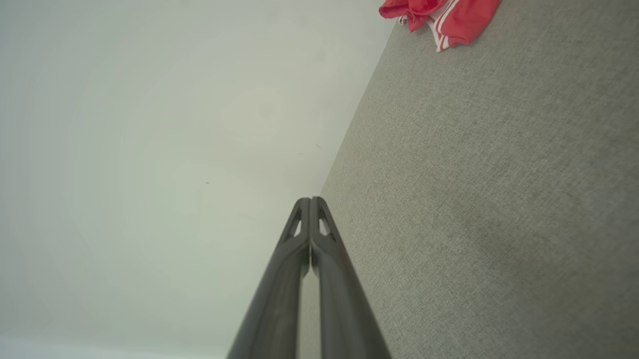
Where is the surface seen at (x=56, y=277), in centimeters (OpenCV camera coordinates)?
(-68.8, 20.9, 60.5)

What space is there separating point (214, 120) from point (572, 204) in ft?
1.911

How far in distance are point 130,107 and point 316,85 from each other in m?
0.389

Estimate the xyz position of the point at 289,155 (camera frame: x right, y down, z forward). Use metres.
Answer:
(-0.077, -0.109, 0.617)

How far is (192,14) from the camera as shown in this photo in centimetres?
44.8

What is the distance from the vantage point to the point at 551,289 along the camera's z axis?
115mm

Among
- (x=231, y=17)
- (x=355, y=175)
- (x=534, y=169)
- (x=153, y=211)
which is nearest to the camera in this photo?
(x=534, y=169)

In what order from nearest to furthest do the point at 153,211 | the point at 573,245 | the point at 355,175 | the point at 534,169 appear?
the point at 573,245 < the point at 534,169 < the point at 355,175 < the point at 153,211

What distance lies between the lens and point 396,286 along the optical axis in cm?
21.0

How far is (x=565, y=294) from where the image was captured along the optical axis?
0.360ft

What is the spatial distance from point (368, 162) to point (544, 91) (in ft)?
0.704

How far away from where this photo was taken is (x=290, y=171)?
2.090 feet

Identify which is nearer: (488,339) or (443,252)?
(488,339)

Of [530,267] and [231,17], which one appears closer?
[530,267]

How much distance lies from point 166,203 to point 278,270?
623 mm

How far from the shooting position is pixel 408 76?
0.975 ft

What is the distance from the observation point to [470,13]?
193 millimetres

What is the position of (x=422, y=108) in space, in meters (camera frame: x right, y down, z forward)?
(0.105, -0.092, 0.247)

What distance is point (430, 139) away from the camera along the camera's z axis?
0.728 feet

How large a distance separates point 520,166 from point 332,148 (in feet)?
1.641

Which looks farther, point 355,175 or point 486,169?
point 355,175

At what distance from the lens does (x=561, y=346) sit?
10.6cm

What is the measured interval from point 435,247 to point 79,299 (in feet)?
3.027
